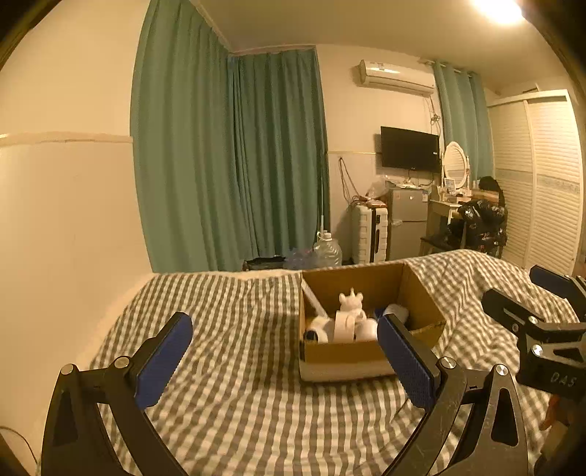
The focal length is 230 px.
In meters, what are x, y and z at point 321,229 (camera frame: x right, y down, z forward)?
(0.358, -0.201, 2.219)

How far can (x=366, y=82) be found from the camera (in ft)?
5.695

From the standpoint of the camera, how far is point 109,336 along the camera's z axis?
33.9 cm

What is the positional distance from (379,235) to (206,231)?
1.447 m

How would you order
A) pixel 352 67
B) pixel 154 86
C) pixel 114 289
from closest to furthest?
pixel 114 289
pixel 154 86
pixel 352 67

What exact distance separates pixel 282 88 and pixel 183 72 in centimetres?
108.7

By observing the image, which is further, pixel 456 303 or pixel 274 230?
pixel 274 230

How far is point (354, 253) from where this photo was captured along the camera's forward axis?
208.8cm

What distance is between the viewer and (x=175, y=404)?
213mm

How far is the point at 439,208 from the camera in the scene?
179.4cm

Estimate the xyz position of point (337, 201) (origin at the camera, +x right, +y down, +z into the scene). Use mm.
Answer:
(531, -486, 2192)

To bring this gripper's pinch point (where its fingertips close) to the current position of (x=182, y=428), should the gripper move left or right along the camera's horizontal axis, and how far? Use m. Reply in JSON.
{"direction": "left", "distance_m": 0.114}

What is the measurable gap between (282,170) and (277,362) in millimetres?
1922

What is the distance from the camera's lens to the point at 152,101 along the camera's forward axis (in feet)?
2.492

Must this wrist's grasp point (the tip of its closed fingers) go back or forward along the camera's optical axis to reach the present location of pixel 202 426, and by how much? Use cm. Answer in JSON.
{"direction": "forward", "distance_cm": 5.4}

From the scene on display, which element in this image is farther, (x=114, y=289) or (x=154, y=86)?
(x=154, y=86)

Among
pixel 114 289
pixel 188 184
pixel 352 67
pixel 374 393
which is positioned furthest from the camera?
pixel 352 67

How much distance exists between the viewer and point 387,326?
0.312 ft

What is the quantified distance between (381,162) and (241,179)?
1.403m

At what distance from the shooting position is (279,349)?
37.6 cm

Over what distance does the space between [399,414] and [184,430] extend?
281 millimetres

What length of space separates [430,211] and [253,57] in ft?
7.596

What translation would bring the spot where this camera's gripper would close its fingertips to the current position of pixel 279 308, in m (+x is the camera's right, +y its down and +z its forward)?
(-0.011, 0.095, 0.355)

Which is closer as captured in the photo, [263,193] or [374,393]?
[374,393]

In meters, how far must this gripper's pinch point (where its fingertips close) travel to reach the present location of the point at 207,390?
0.229

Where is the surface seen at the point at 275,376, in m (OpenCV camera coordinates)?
(-0.014, 0.199, 0.317)

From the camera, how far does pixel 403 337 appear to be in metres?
0.082
